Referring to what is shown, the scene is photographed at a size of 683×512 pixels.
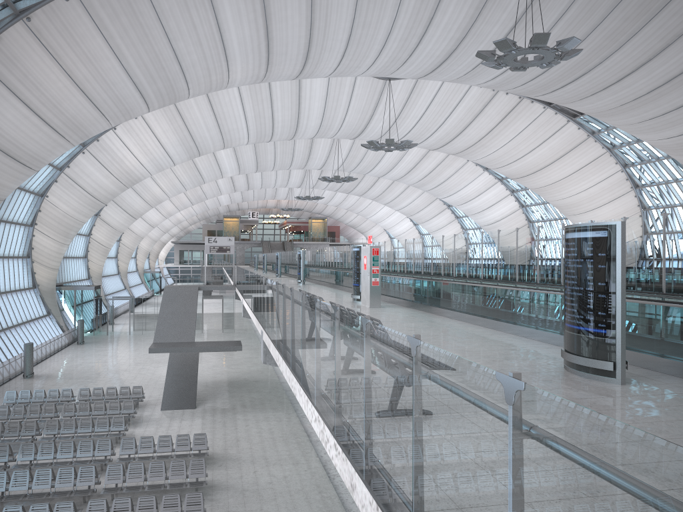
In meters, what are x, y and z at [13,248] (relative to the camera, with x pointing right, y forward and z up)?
(-21.54, 38.87, 0.50)

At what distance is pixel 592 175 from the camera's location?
163ft

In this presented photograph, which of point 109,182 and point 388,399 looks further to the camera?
point 109,182

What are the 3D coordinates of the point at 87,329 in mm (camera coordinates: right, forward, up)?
(-20956, 48712, -6070)

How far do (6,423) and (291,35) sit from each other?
64.7 ft

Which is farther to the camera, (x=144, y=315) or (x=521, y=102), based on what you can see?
(x=144, y=315)

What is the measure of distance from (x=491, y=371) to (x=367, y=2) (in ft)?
87.0

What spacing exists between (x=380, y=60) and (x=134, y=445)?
73.0ft

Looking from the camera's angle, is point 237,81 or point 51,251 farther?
point 51,251

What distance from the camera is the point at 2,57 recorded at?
73.2ft

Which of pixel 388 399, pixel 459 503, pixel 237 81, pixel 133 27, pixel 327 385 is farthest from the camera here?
pixel 237 81

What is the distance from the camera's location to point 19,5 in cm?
2100

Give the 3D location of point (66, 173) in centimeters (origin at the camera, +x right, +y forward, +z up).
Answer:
(-1888, 4059, 570)

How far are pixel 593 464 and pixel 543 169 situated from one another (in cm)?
5260

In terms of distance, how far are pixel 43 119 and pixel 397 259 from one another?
1633 cm

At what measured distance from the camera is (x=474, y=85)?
120 ft

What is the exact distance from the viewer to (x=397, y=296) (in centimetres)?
1887

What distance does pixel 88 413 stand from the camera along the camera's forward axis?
886 inches

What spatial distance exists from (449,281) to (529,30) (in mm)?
19285

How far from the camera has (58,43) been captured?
22927mm

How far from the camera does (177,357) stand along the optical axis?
2920cm

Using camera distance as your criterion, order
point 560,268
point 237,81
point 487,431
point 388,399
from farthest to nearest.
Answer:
1. point 237,81
2. point 560,268
3. point 388,399
4. point 487,431

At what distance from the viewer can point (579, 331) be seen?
286 inches
